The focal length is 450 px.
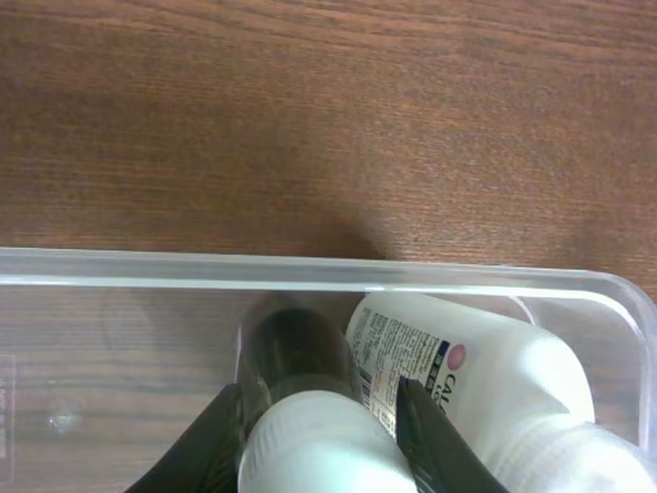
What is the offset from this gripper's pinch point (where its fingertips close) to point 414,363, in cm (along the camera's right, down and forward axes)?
(2.9, -0.2, 3.0)

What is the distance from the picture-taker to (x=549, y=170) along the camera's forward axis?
21.5cm

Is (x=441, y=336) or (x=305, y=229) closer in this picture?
(x=441, y=336)

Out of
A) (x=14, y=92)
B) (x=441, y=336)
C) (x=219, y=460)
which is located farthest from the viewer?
(x=14, y=92)

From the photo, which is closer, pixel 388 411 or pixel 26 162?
pixel 388 411

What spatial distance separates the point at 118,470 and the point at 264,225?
11.5 centimetres

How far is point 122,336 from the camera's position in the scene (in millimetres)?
172

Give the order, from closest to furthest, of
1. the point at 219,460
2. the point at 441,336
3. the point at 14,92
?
the point at 219,460 → the point at 441,336 → the point at 14,92

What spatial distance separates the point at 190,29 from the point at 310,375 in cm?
15.1

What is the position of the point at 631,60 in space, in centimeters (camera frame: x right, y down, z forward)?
(14.8, -9.1, 22.4)

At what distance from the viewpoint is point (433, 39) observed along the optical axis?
0.656ft

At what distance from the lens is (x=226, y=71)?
17.9 cm

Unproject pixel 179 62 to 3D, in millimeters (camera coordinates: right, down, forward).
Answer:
(-60, -74, 175)

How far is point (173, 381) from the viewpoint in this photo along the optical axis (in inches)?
6.97

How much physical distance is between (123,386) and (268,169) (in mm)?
106

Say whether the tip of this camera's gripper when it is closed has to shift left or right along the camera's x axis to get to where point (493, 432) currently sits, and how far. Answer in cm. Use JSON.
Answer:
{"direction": "right", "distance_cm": 3.9}

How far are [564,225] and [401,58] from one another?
11.0 centimetres

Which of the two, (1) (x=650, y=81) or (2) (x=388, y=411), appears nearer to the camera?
(2) (x=388, y=411)

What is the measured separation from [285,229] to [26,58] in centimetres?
12.0

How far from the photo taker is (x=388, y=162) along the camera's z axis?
0.644 ft

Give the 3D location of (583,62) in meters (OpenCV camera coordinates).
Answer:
(0.122, -0.088, 0.218)

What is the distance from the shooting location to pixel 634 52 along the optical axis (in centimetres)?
22.4

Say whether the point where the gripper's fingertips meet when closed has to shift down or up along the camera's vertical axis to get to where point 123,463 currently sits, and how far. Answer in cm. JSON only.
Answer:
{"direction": "down", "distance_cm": 5.3}

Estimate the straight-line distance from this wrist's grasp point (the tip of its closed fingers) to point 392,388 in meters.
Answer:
0.045

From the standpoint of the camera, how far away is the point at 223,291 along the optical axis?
7.07 inches

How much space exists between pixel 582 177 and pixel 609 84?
0.048 m

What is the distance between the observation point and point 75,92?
166mm
